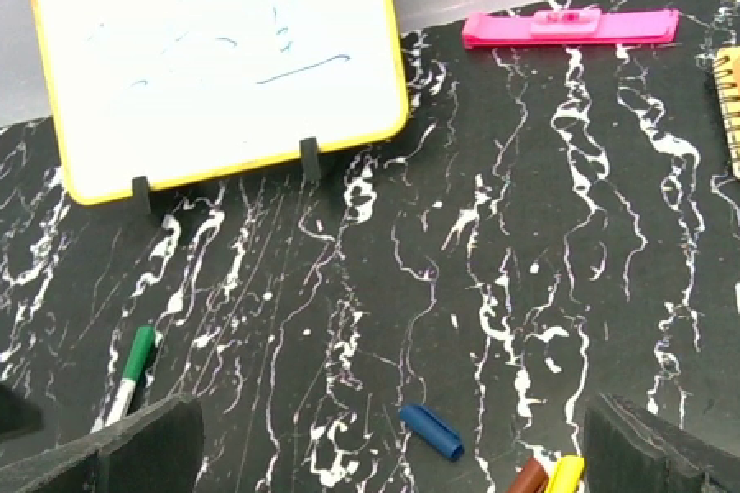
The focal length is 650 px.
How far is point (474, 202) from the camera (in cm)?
44.1
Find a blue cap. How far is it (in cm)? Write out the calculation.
Position in the image: (416, 416)
Opposite edges: (406, 406), (461, 454)
Apparent span = √((461 − 406)² + (454 − 406)²) = 73 px
Actual span ≈ 4.2 cm
Depth = focal length × actual span / apparent span = 650 × 4.2 / 73 = 37.4 cm
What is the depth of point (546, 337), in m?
0.38
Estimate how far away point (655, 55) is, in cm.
45.3
